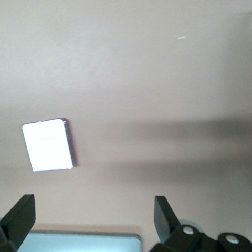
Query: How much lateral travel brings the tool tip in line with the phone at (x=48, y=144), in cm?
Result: left 9.5
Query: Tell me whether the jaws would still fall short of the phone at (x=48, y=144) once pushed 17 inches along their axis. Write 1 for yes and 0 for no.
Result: 0
